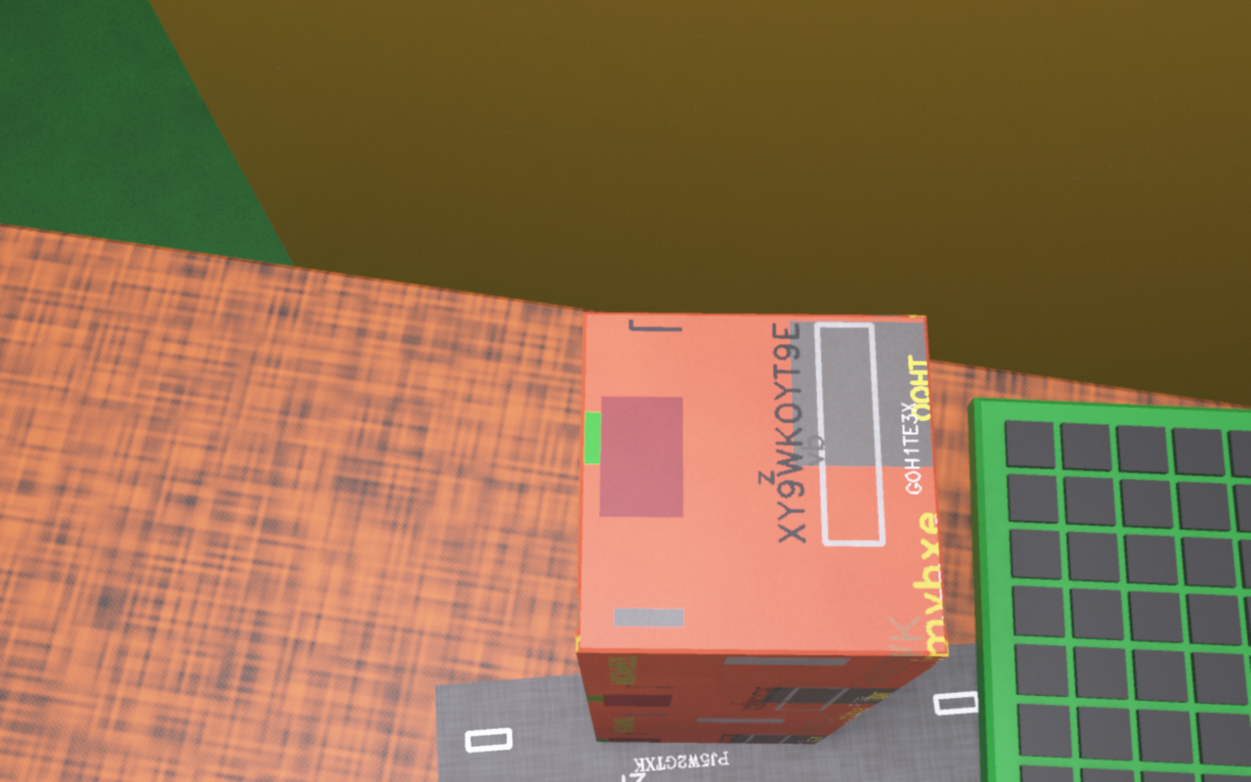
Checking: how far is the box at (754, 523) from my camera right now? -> From the lens, the box at (754, 523) is about 272mm away.
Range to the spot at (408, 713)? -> The range from the camera to the spot at (408, 713) is 457mm.
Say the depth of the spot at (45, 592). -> The distance between the lens and the spot at (45, 592) is 470mm.
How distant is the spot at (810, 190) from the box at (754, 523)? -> The distance of the box at (754, 523) from the spot at (810, 190) is about 565mm.
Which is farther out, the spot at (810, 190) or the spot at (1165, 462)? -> Between the spot at (810, 190) and the spot at (1165, 462), the greater distance from the camera belongs to the spot at (810, 190).
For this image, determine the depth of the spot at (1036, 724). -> Measured from the camera, the spot at (1036, 724) is 438mm away.
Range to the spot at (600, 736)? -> The depth of the spot at (600, 736) is 433mm.
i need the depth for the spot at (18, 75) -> From the viewpoint of this photo, the spot at (18, 75) is 1251mm away.
